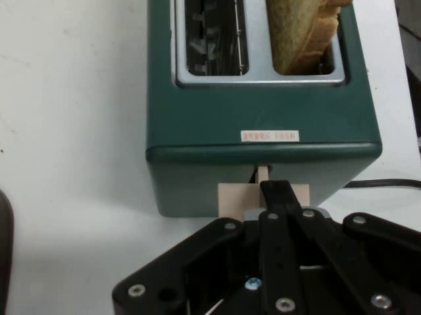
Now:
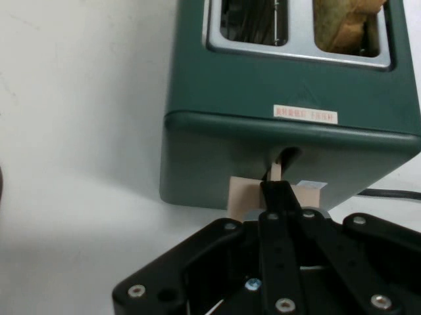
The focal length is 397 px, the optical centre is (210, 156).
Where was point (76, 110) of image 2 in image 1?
[72, 139]
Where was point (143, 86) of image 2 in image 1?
[131, 108]
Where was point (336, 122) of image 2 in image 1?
[298, 140]
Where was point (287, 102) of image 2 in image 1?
[252, 127]
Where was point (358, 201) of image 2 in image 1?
[345, 193]
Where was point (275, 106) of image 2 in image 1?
[242, 132]
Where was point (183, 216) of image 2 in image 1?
[182, 227]
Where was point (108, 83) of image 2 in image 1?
[99, 109]
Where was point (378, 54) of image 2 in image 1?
[333, 70]
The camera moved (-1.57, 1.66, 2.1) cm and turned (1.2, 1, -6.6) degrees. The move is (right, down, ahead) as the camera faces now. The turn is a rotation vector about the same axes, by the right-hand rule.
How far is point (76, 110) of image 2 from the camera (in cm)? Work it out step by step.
In image 1: (72, 139)
Lens distortion: small
Without the rotation = (72, 139) rotated by (-1.2, -1, 6.6) degrees = (67, 131)
Parallax in y = 131 - 110 = 21 px
Pixels from centre = 131 - 156 = -25 px
Depth = (focal length * move down - pixels from centre * move ahead) / parallax = (397 * 1.66 - (-25) * 2.1) / 21 = (659.02 - (-52.5)) / 21 = 711.52 / 21 = 33.9 cm
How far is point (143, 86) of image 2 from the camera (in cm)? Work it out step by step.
In image 1: (131, 108)
Lens distortion: small
Without the rotation = (131, 108) rotated by (-1.2, -1, 6.6) degrees = (130, 107)
Parallax in y = 107 - 86 = 21 px
Pixels from centre = 107 - 156 = -49 px
Depth = (focal length * move down - pixels from centre * move ahead) / parallax = (397 * 1.66 - (-49) * 2.1) / 21 = (659.02 - (-102.9)) / 21 = 761.92 / 21 = 36.3 cm
